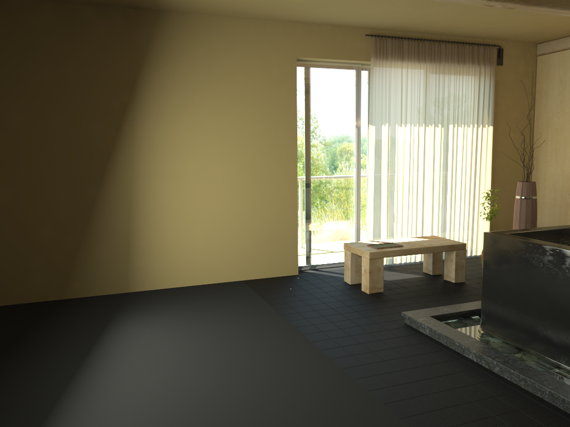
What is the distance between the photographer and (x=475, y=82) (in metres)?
5.91

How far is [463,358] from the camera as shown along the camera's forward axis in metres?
3.17

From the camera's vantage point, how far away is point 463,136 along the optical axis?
5936mm

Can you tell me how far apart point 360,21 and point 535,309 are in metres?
3.31

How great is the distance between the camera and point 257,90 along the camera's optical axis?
502 centimetres

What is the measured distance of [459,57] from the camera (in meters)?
5.81

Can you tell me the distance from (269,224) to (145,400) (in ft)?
8.96

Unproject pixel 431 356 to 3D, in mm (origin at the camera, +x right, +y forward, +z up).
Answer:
(953, 3218, -980)

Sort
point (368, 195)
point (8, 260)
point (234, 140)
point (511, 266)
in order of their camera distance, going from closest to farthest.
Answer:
point (511, 266), point (8, 260), point (234, 140), point (368, 195)

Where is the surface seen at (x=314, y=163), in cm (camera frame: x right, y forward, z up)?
(33, 551, 48)

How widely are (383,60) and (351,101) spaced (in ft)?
1.83

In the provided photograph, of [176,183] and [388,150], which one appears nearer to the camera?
[176,183]

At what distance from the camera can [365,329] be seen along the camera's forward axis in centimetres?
370

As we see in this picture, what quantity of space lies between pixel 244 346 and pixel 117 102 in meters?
2.57

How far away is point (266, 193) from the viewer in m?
5.16

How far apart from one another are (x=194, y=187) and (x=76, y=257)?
1269 mm

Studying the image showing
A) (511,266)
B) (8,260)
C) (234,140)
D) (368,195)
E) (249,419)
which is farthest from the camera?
(368,195)

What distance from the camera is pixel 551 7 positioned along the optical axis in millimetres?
4149

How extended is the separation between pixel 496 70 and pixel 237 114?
335cm

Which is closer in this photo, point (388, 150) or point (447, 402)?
point (447, 402)

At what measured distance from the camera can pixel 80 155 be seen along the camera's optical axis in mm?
4494

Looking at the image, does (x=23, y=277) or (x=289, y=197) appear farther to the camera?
(x=289, y=197)

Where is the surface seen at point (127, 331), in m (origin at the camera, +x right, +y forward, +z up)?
(-1.19, 3.73, -0.95)
